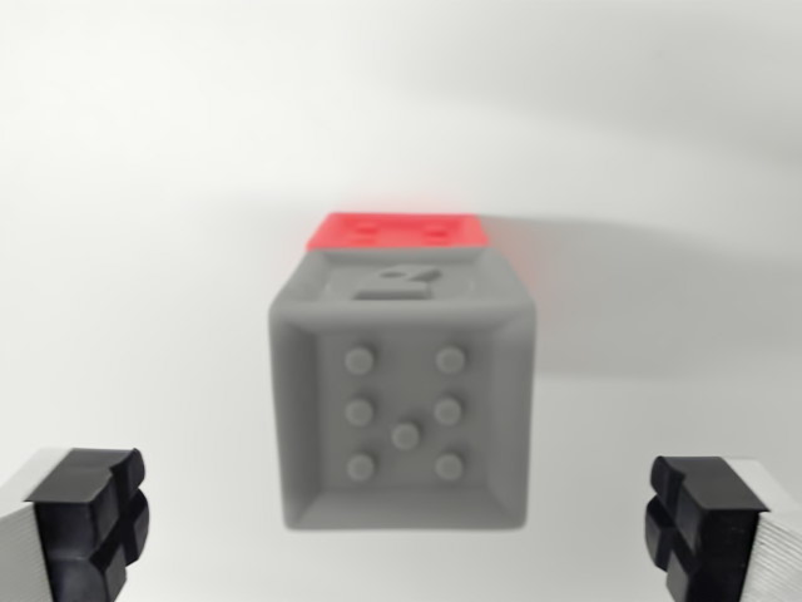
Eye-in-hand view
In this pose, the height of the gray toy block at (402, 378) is 0.109 m.
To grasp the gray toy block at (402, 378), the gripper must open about 0.054 m.
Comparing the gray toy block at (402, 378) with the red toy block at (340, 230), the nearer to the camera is the gray toy block.
